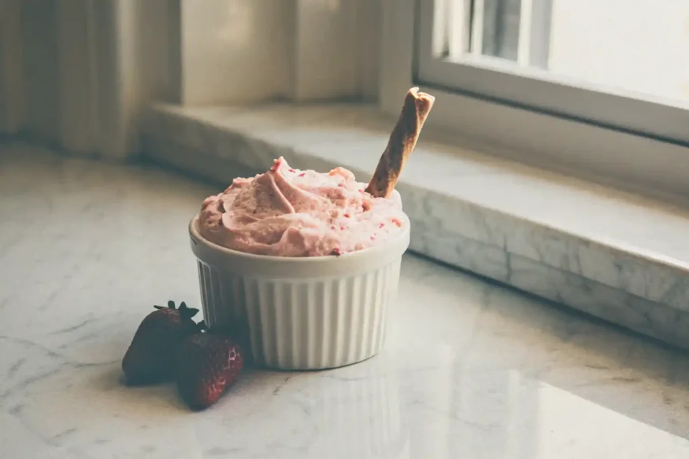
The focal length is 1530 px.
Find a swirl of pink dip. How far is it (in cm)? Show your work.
Location: (299, 214)
Opposite edges: (200, 214), (403, 212)
Span in the image = sqrt((403 - 200)^2 + (214 - 212)^2) = 203 px
Real span: about 8.4 cm
Distance from the camera = focal length * real span / span in the image = 1530 * 8.4 / 203 = 63.3 cm
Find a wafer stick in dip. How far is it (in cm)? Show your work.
Location: (400, 142)
Opposite edges: (375, 196), (424, 93)
Span in the image = sqrt((424 - 375)^2 + (196 - 93)^2) = 114 px
Real span: about 4.9 cm
Distance from the camera = focal length * real span / span in the image = 1530 * 4.9 / 114 = 65.8 cm
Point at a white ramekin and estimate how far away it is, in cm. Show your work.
Location: (300, 300)
Opposite edges: (201, 291), (387, 306)
Span in the image = sqrt((387 - 201)^2 + (306 - 291)^2) = 187 px
Real span: about 7.8 cm
Distance from the camera = focal length * real span / span in the image = 1530 * 7.8 / 187 = 63.8 cm
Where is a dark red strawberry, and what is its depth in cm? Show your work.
Location: (158, 344)
Opposite edges: (131, 384), (185, 304)
Span in the image = sqrt((185 - 131)^2 + (384 - 304)^2) = 97 px
Real span: about 4.0 cm
Distance from the camera = focal length * real span / span in the image = 1530 * 4.0 / 97 = 63.1 cm
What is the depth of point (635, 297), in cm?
67.1
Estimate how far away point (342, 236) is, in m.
0.62
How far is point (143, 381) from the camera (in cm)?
63.5
